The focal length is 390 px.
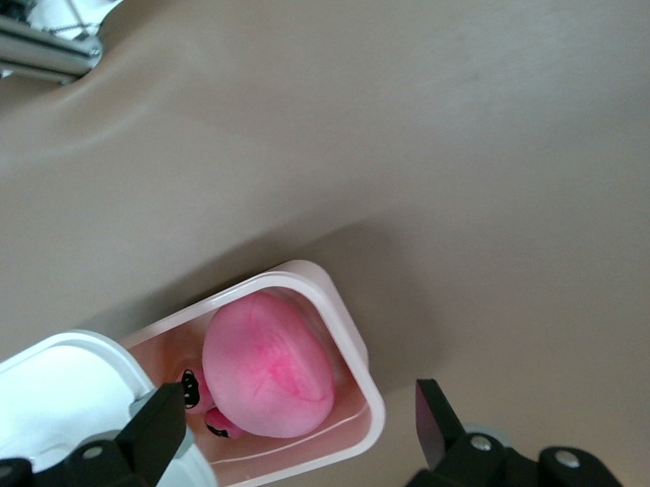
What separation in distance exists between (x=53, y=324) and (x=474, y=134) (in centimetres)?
69.2

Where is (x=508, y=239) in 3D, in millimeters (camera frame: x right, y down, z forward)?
(229, -7, 495)

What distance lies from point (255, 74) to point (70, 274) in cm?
41.7

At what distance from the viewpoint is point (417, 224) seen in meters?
0.506

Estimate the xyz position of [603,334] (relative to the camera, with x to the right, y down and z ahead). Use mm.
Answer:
(362, 117, 509)

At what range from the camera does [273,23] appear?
0.466 m

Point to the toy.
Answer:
(269,365)

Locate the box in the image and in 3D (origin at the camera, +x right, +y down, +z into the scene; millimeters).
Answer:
[358,357], at (31, 115, 402)

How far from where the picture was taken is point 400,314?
0.543 metres

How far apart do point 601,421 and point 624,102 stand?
0.423 metres

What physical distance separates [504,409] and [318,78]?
51.9 centimetres

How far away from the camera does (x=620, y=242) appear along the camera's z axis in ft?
1.562

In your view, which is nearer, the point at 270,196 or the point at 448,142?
the point at 448,142

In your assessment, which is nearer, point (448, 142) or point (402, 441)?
point (448, 142)

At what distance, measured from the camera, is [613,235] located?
18.69 inches

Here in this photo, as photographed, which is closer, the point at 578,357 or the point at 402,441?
the point at 578,357

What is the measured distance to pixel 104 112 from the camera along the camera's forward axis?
20.69 inches

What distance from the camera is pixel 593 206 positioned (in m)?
0.469

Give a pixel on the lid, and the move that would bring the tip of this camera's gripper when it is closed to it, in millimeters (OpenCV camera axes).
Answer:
(56, 391), offset (-200, 54, 138)

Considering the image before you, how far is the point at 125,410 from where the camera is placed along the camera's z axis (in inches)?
11.64
